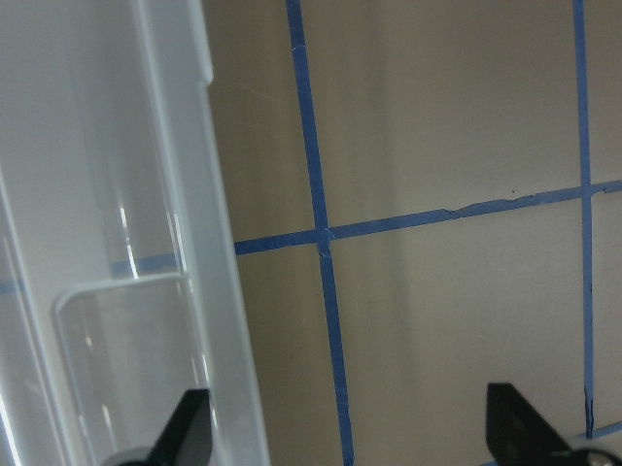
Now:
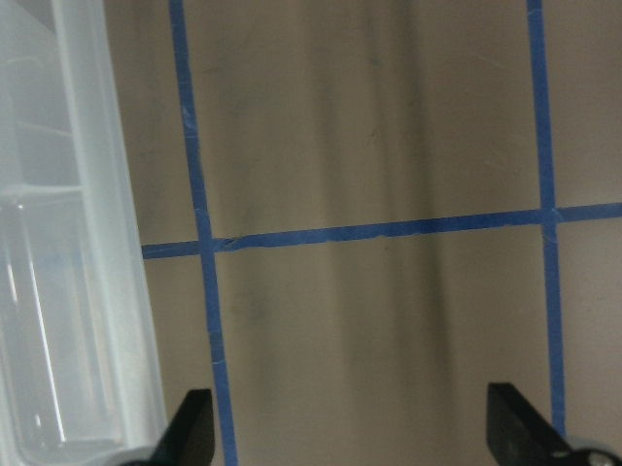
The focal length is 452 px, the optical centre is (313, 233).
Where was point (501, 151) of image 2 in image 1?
[276, 179]
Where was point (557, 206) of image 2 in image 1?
[329, 225]
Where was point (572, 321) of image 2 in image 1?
[350, 324]
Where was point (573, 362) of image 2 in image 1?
[353, 358]
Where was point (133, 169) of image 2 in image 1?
out of view
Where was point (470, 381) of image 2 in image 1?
[266, 387]
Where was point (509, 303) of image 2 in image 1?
[295, 314]
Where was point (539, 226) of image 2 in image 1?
[315, 244]
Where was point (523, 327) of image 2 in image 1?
[308, 334]
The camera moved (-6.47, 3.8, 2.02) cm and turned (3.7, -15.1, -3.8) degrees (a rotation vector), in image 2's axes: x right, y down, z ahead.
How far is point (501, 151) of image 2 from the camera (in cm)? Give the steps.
Same point in image 1: (276, 179)
Lens distortion: small
Corrected for the turn = (276, 179) rotated by (-3.7, 15.1, 3.8) degrees = (399, 210)
Disparity in x = 399 - 501 = -102 px
Pixels from centre = 399 - 313 = 86 px
Depth = (focal length × move right - pixels from centre × move ahead) / disparity = (452 × (-6.47) - 86 × 2.02) / (-102) = (-2924.44 - 173.72) / (-102) = -3098.16 / (-102) = 30.4 cm
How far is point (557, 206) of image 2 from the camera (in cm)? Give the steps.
Same point in image 1: (329, 225)
Lens distortion: small
Corrected for the turn = (329, 225) rotated by (-3.7, 15.1, 3.8) degrees = (452, 260)
Disparity in x = 452 - 557 = -105 px
Pixels from centre = 452 - 313 = 139 px
Depth = (focal length × move right - pixels from centre × move ahead) / disparity = (452 × (-6.47) - 139 × 2.02) / (-105) = (-2924.44 - 280.78) / (-105) = -3205.22 / (-105) = 30.5 cm
